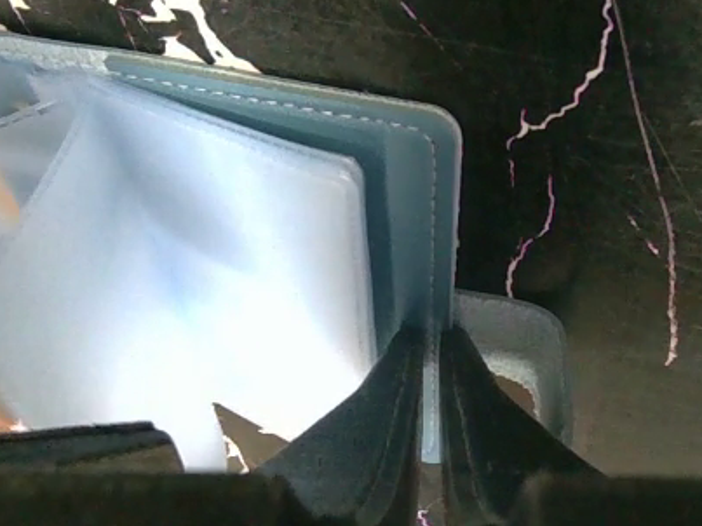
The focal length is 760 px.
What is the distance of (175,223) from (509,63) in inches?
2.83

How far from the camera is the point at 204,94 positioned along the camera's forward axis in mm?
123

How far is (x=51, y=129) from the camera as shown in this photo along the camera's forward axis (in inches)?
5.31

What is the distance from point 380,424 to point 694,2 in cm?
6.4

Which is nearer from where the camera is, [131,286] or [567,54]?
[567,54]

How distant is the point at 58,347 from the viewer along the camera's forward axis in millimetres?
145

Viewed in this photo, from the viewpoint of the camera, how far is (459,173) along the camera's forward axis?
0.117 meters

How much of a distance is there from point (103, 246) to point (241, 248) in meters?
0.025

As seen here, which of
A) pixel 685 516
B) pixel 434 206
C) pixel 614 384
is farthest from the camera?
pixel 614 384

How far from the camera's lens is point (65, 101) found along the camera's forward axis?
134 millimetres

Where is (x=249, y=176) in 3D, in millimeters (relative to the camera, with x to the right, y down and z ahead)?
(-16, -14, 127)

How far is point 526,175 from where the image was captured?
113 mm

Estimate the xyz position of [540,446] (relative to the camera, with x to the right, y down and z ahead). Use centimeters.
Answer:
(2.2, 2.1, 8.6)

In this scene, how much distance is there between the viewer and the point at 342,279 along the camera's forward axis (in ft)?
0.436

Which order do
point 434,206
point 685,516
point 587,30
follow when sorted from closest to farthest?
point 685,516, point 587,30, point 434,206

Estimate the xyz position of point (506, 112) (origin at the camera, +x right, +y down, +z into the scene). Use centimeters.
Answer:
(2.2, -2.2, 10.6)

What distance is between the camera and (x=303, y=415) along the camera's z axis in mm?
168

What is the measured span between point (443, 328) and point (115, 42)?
0.073m

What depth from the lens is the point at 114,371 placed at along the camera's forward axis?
156mm

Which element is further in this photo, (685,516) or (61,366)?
(61,366)

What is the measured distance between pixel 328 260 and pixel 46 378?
2.28 inches

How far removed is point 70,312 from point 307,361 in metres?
0.045

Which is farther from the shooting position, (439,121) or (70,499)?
(439,121)
